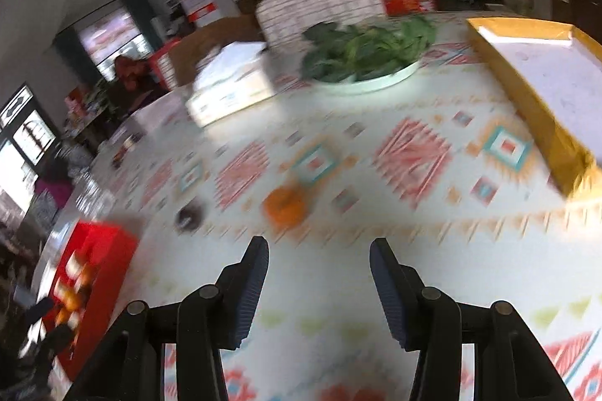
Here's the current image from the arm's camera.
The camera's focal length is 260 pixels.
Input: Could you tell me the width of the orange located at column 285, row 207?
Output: 3.3 cm
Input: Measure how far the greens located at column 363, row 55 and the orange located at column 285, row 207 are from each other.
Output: 19.1 cm
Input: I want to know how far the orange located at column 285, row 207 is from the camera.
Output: 19.0 cm
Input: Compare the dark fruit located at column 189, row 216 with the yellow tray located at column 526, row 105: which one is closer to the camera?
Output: The yellow tray
